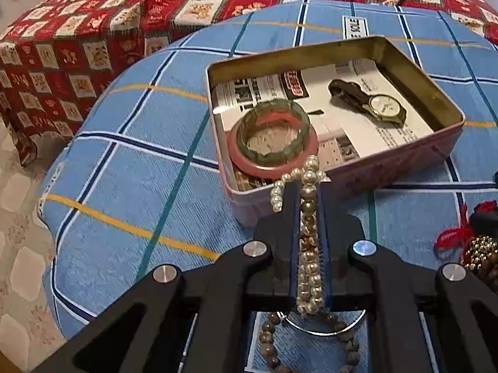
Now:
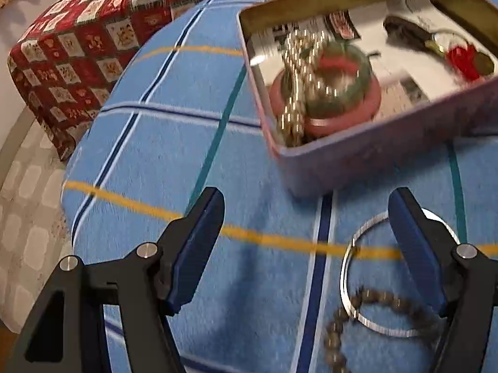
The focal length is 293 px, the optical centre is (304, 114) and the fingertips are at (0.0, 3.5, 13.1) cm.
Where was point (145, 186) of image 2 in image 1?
[121, 206]
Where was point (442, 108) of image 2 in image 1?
[365, 165]
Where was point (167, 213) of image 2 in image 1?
[140, 230]
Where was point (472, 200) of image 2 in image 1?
[384, 239]
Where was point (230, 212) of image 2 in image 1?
[190, 233]
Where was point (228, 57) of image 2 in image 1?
[195, 101]
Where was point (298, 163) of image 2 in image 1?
[246, 200]
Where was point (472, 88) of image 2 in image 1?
[394, 150]
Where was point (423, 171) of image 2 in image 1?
[346, 213]
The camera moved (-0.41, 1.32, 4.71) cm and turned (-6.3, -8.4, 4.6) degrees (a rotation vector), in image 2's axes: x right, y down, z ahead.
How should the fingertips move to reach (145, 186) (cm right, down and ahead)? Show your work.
Match in image 1: (121, 206)
Lens distortion: too large to triangulate
Estimated depth ≈ 16.6 cm
Right of the camera ≈ -10.3 cm
Down from the camera ≈ 4.7 cm
Offset = (right, down, depth) − fingertips = (-10.3, 4.7, 16.6) − (0.0, 3.5, 13.1) = (-10.3, 1.2, 3.5) cm
Would the fingertips close on that exact spot? no
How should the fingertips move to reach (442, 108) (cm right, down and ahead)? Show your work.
Match in image 1: (365, 165)
Lens distortion: too large to triangulate
Estimated depth ≈ 14.2 cm
Right of the camera ≈ 7.2 cm
Down from the camera ≈ -0.3 cm
Offset = (right, down, depth) − fingertips = (7.2, -0.3, 14.2) − (0.0, 3.5, 13.1) = (7.2, -3.8, 1.1) cm
Would the fingertips close on that exact spot? no
